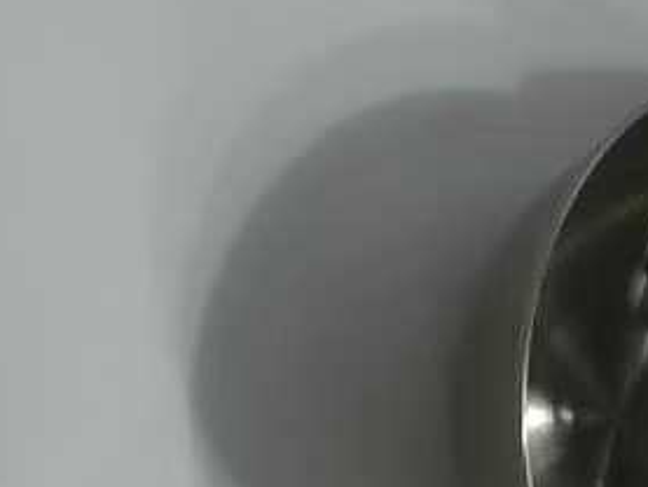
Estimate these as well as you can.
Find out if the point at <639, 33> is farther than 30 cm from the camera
Yes.
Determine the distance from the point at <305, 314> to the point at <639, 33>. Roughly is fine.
19 cm.
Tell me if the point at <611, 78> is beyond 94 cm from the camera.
No.
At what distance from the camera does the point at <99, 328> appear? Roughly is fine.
36 cm.
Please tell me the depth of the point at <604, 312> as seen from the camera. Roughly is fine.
41 cm.
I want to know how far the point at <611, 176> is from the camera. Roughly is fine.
38 cm.
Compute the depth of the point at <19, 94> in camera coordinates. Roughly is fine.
36 cm.
